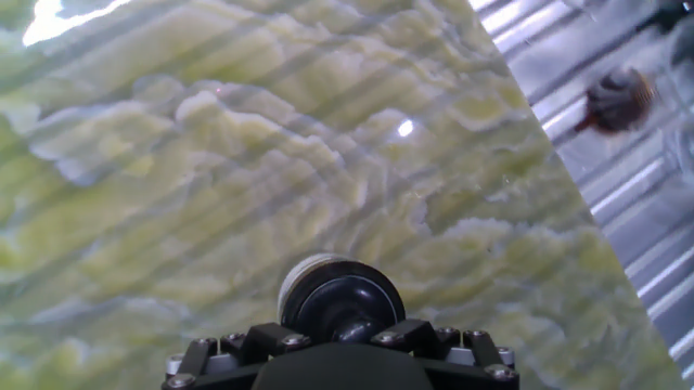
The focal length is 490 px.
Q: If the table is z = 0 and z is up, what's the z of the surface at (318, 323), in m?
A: 0.145
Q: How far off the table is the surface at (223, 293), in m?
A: 0.000
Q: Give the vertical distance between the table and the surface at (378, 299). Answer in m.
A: 0.141
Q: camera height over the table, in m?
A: 0.359
